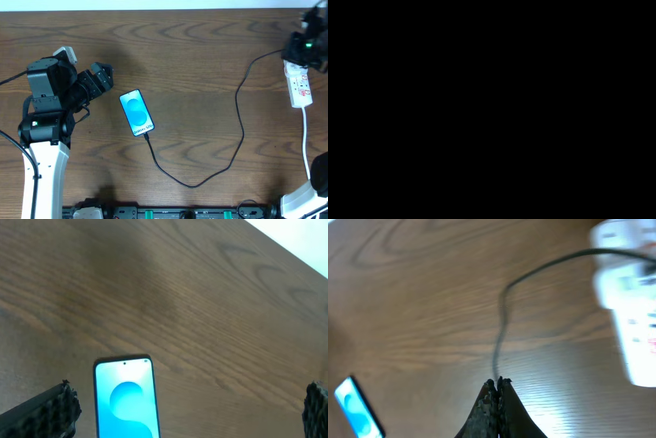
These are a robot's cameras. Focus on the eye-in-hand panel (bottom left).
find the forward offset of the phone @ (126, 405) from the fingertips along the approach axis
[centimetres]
roughly 15.9 centimetres
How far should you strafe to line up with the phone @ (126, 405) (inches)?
left 3.2 inches
